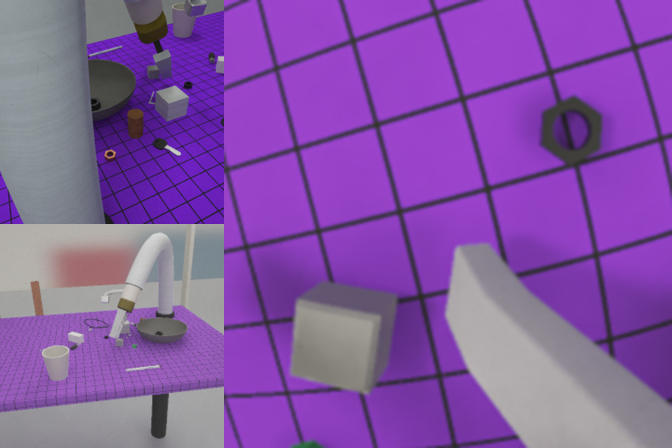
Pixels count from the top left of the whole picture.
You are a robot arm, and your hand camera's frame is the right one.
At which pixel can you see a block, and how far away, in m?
(342, 336), 0.133 m

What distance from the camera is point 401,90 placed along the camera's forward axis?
0.14 metres

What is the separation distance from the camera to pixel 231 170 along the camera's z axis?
154 mm

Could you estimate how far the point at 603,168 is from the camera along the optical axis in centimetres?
14.2

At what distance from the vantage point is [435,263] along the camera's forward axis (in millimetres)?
151

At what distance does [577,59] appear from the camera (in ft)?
0.45
